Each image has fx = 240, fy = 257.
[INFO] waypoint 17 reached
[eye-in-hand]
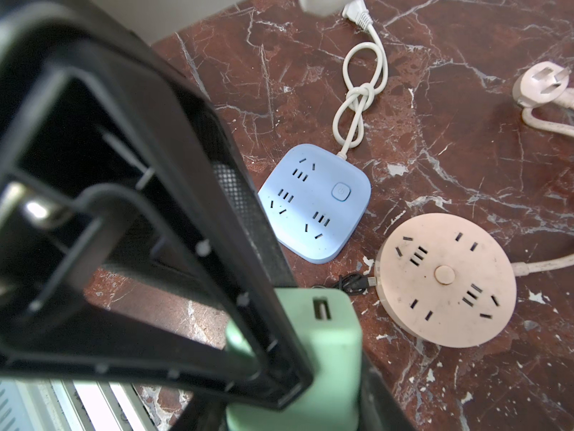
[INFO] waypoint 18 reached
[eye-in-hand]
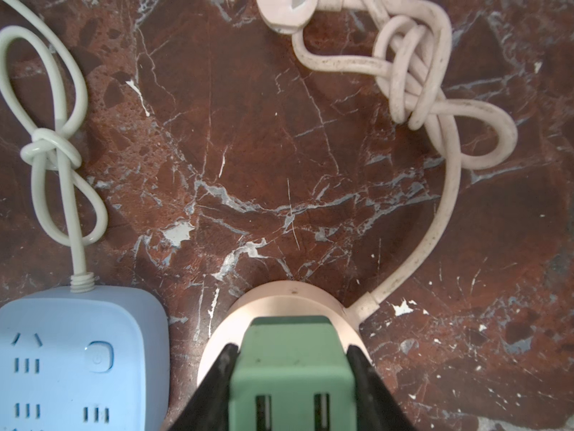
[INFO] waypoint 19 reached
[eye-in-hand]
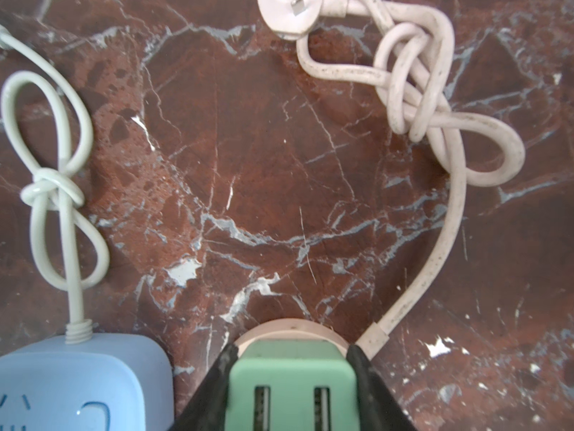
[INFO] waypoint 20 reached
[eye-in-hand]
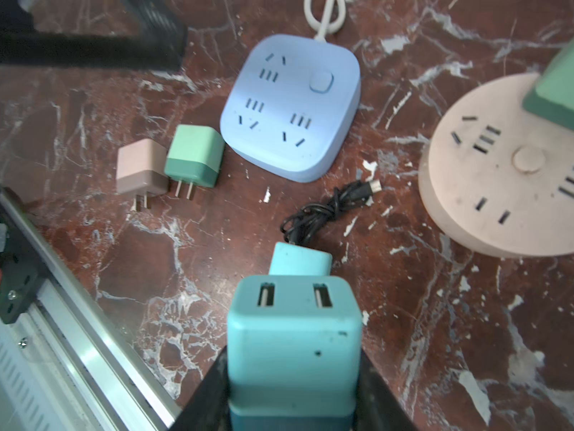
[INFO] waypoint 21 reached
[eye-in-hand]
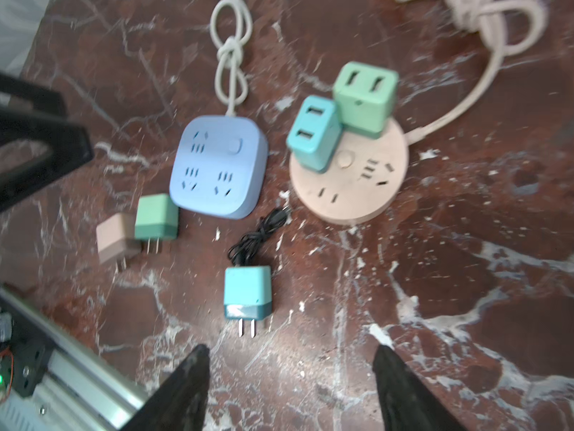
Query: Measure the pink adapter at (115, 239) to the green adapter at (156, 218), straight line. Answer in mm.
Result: Close to 61 millimeters.
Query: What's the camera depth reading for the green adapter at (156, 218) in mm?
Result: Maybe 270 millimeters.
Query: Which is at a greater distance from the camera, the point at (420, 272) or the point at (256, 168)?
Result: That would be the point at (256, 168).
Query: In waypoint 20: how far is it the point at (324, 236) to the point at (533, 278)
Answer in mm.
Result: approx 133 millimeters
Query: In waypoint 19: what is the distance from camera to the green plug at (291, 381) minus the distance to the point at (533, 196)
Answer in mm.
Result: -65 millimeters.
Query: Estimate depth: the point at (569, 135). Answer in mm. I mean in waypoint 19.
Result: Depth: 141 millimeters.
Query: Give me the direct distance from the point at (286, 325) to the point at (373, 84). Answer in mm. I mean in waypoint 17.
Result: They're about 302 millimeters apart.
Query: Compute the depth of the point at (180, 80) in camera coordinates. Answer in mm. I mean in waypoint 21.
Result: It's 330 millimeters away.
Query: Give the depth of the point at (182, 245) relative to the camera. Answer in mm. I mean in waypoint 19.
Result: The camera is 155 millimeters from the point at (182, 245).
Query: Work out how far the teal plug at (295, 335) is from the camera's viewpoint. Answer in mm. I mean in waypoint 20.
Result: I'd estimate 67 millimeters.
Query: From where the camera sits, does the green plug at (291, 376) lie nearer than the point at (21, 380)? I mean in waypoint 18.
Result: Yes
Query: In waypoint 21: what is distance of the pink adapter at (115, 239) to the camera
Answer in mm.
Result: I'd estimate 283 millimeters.
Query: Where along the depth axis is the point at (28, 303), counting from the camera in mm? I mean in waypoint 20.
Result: 272 millimeters, roughly.
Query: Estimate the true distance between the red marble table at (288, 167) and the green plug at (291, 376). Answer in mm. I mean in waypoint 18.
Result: Roughly 116 millimeters in a straight line.
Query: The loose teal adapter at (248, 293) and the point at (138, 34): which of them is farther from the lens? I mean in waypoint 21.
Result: That would be the point at (138, 34).
